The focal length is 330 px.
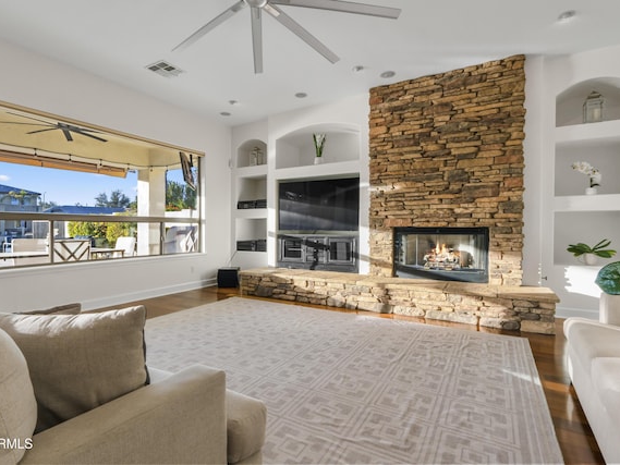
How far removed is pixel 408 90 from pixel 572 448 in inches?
161

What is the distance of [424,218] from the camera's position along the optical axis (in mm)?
4382

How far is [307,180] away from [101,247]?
10.2 ft

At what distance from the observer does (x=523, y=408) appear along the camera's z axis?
1.89 metres

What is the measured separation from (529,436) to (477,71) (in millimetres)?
3919

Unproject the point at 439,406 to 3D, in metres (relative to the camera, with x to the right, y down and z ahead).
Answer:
(0.74, 0.99, 1.91)

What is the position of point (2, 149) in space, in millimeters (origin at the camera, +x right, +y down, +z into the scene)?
(-3346, -902, 3543)

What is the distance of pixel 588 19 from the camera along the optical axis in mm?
3102

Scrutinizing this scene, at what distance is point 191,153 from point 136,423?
530 cm

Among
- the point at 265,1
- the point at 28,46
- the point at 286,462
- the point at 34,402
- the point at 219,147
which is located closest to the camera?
the point at 34,402

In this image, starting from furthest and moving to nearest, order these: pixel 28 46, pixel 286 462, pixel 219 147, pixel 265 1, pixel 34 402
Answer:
pixel 219 147 → pixel 28 46 → pixel 265 1 → pixel 286 462 → pixel 34 402

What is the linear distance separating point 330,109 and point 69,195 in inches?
148

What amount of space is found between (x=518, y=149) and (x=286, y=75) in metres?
2.91

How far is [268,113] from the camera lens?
18.2ft

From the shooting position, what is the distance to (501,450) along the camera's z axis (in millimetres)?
1542

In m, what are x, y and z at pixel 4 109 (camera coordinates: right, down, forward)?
(-3.21, -1.29, 3.42)

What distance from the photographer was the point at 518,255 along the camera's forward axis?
3.90 meters

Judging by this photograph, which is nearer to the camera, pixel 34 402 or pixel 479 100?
pixel 34 402

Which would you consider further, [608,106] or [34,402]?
[608,106]

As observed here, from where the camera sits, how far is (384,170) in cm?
466

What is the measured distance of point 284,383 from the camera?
2.17 m

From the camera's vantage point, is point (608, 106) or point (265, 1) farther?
point (608, 106)

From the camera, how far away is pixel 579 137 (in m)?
3.77
